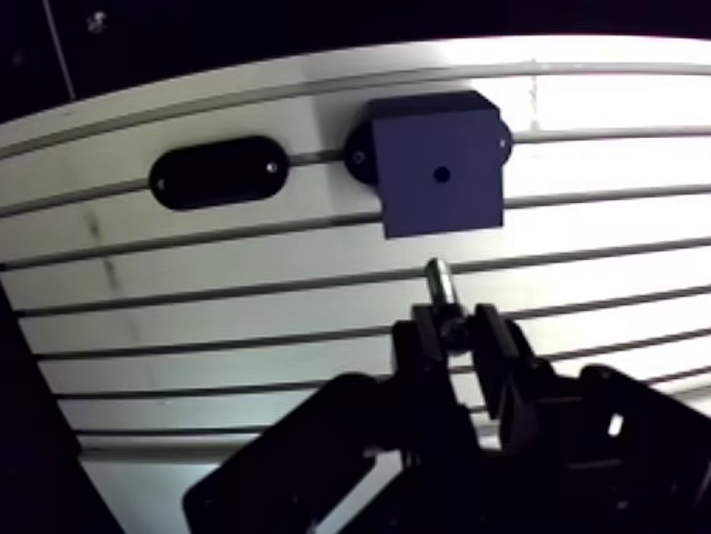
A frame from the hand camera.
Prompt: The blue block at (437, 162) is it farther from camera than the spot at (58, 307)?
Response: No.

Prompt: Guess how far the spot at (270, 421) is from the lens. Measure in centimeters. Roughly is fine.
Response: I'd say 49 centimeters.

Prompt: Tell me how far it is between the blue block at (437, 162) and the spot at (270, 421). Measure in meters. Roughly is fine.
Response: It comes to 0.30 meters.

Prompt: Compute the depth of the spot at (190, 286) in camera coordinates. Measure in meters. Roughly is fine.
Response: Close to 0.43 meters.

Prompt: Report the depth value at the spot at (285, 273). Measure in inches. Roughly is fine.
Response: 17 inches or so.

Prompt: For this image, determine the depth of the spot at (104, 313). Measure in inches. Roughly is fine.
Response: That's 17 inches.

